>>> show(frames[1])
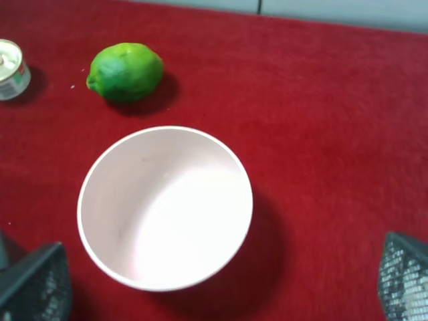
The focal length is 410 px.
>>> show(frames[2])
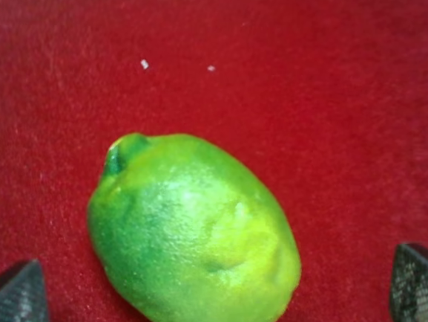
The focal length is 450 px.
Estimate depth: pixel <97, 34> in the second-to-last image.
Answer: 52.3cm
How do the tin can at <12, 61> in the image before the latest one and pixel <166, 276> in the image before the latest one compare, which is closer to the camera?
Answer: pixel <166, 276> in the image before the latest one
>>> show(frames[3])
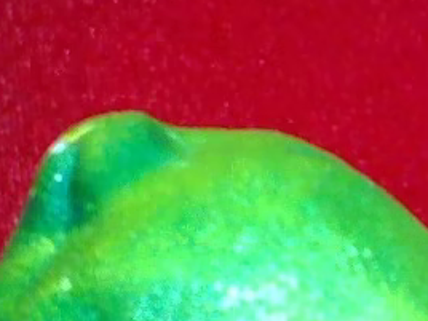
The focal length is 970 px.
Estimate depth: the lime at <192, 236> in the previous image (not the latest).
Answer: 13.3cm
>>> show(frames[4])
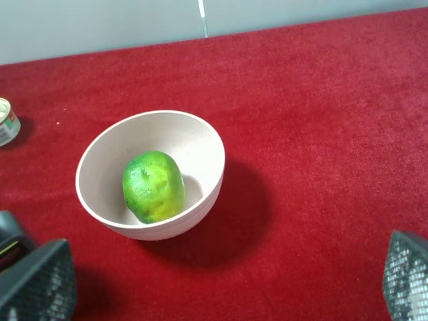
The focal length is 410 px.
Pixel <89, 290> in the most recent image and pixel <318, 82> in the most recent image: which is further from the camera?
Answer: pixel <318, 82> in the most recent image
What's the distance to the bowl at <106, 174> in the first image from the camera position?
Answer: 37.9cm
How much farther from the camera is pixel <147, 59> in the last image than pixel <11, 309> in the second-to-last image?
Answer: 52.7cm
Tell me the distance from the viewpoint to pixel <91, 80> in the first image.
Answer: 44.0cm
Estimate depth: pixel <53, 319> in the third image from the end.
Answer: 11.2cm
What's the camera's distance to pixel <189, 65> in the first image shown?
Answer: 50.2cm
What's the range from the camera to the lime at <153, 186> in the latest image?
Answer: 40.2cm
